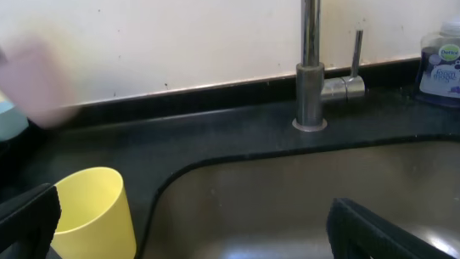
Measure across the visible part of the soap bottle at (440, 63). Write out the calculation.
Physical size ≈ 10.8 cm
Opposite edges: (440, 28), (440, 104)
Size in pixels = 104 - 28 = 76 px
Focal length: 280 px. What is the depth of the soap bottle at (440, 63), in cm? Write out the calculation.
Depth = focal length * physical size / size in pixels = 280 * 10.8 / 76 = 39.8 cm
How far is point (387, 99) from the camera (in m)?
0.436
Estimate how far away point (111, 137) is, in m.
0.481
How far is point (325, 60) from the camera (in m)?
0.462
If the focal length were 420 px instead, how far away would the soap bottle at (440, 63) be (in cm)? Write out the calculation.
Depth = focal length * physical size / size in pixels = 420 * 10.8 / 76 = 59.7 cm
